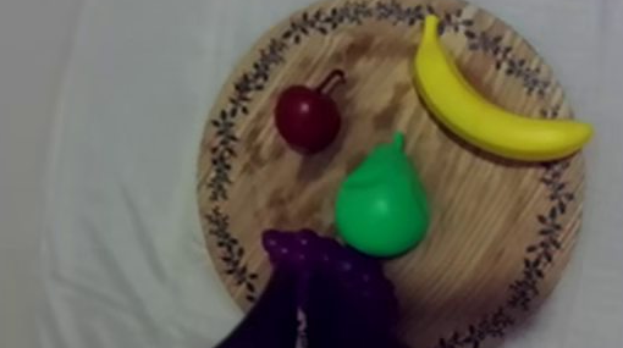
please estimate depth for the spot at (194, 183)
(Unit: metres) roughly 0.445 m
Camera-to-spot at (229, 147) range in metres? roughly 0.423 m
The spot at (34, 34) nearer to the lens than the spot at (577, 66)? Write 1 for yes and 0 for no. 0
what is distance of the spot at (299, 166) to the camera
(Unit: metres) roughly 0.408 m
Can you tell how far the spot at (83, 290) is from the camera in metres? roughly 0.486 m
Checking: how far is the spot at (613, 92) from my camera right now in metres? roughly 0.325 m
